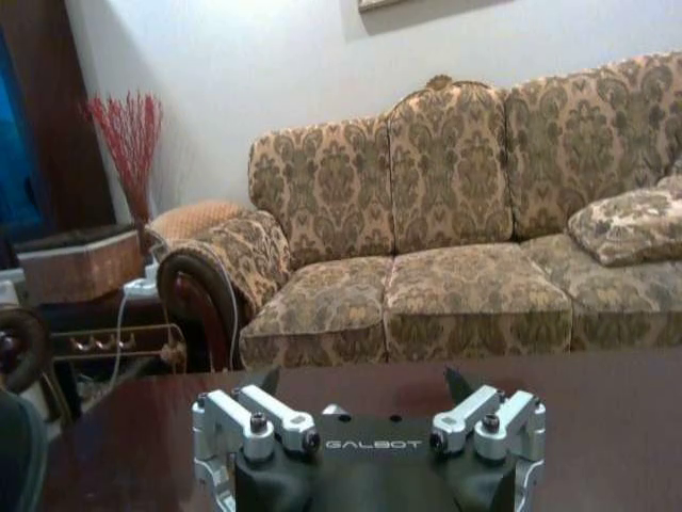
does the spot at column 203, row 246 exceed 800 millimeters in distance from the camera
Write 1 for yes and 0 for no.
1
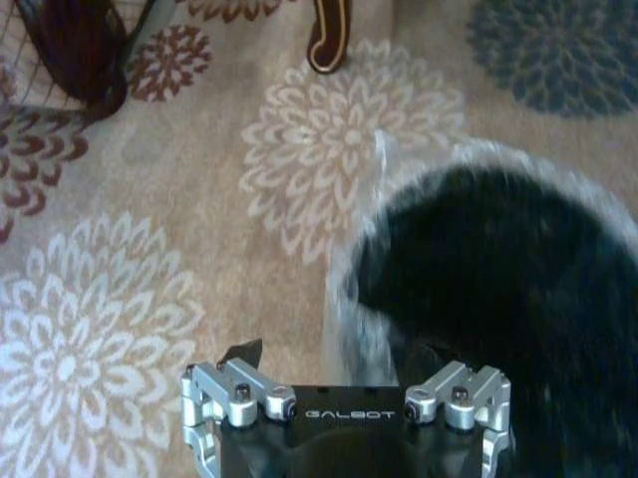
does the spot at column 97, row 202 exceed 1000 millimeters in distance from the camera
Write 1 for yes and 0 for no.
0
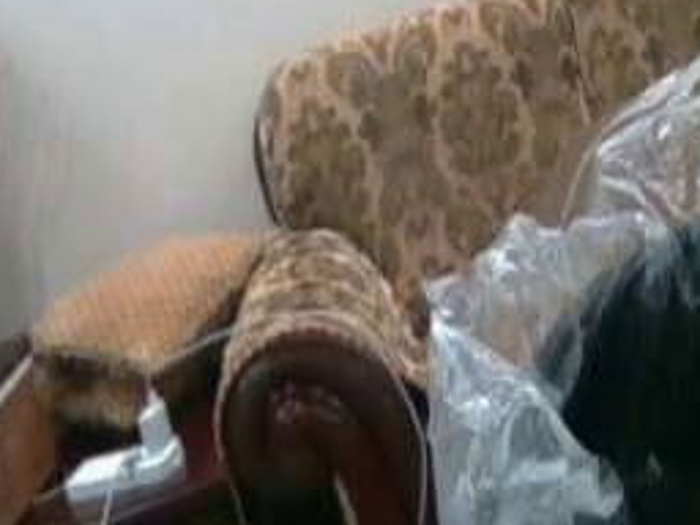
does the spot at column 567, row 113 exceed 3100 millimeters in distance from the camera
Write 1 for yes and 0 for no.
0
